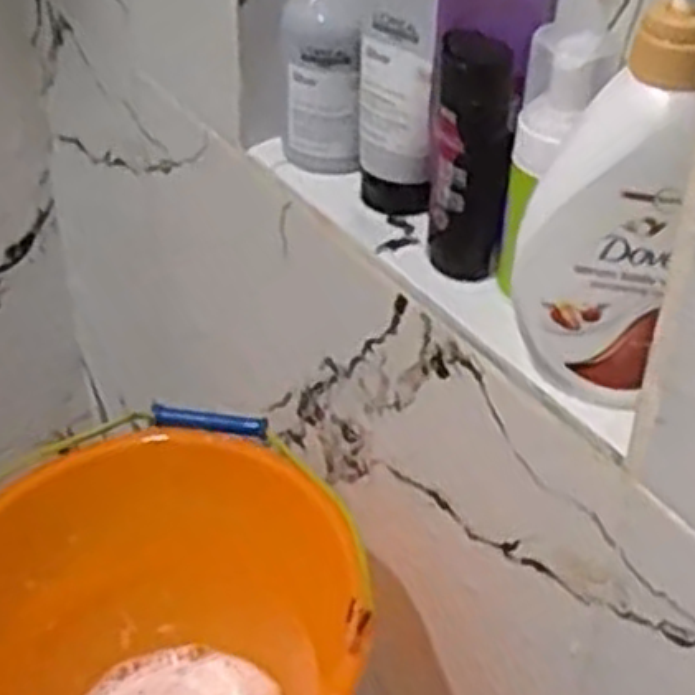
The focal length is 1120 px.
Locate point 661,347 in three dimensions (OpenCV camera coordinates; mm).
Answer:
(130, 0, 459)

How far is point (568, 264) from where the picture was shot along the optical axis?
49.3 cm

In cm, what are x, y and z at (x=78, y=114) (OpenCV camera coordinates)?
(-23.2, -20.2, 97.0)

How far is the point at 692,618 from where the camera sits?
0.504 m

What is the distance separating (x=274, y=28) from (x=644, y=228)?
30.1 centimetres

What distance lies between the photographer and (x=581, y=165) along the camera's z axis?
1.539 ft

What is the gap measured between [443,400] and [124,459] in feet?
0.703

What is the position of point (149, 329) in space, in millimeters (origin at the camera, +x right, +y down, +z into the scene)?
(-217, -21, 1238)

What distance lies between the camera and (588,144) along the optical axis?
46.9 cm

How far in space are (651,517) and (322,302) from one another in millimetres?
745

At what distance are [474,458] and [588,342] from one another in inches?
4.91

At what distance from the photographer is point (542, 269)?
50.2 cm

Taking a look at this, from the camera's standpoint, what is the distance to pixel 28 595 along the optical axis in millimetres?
721

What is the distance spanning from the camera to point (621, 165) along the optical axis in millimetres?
459

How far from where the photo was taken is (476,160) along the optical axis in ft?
1.865

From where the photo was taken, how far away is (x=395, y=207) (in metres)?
0.653
